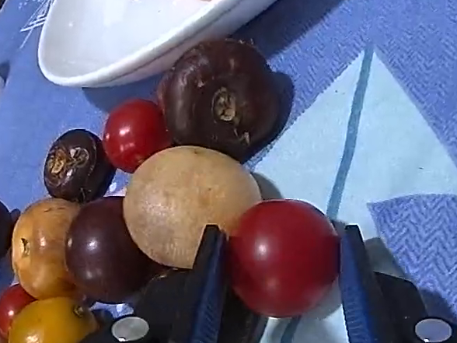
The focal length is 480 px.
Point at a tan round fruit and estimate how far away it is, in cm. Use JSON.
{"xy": [183, 190], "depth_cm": 13.4}
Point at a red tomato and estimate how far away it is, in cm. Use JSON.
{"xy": [282, 246], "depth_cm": 11.5}
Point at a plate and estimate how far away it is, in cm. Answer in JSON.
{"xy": [101, 36], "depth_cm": 29.2}
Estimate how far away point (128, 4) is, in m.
0.298
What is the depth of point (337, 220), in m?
0.144
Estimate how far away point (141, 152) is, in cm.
18.8
